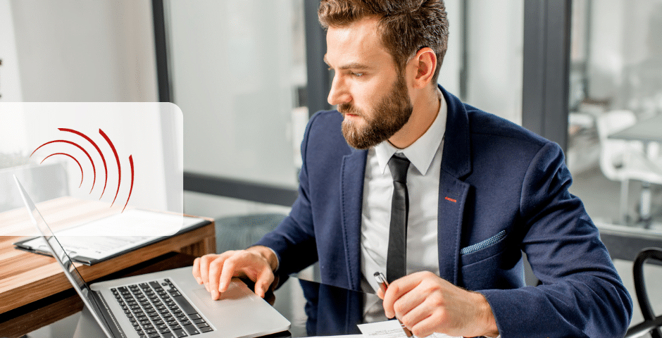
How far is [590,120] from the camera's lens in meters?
1.92

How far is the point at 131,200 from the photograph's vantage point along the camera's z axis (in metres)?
1.39

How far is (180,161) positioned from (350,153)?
45cm

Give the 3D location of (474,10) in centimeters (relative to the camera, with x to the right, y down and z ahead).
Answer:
(56, -62, 208)

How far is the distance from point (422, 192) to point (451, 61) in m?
1.10

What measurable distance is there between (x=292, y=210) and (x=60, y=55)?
6.33 ft

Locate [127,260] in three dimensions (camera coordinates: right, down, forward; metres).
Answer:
(-0.48, 0.21, 1.24)

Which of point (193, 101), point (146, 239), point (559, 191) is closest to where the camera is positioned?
point (559, 191)

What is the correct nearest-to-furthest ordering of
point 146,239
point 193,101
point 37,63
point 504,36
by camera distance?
point 146,239 < point 504,36 < point 37,63 < point 193,101

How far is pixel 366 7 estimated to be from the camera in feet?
3.77

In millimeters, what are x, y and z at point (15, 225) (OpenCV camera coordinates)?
(-787, 141, 1321)

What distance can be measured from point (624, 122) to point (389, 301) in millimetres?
1456

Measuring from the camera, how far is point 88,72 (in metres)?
2.87

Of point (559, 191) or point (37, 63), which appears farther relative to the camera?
point (37, 63)

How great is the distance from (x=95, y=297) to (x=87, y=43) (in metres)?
2.23

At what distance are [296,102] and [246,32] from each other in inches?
19.0

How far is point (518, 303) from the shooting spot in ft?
2.98

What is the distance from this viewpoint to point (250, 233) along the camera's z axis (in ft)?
8.71

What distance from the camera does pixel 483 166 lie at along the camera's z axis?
1.18 metres

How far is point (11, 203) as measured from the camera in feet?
4.22

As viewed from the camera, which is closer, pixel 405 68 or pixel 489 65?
pixel 405 68

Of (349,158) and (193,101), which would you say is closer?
(349,158)

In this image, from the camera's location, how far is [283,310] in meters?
1.00
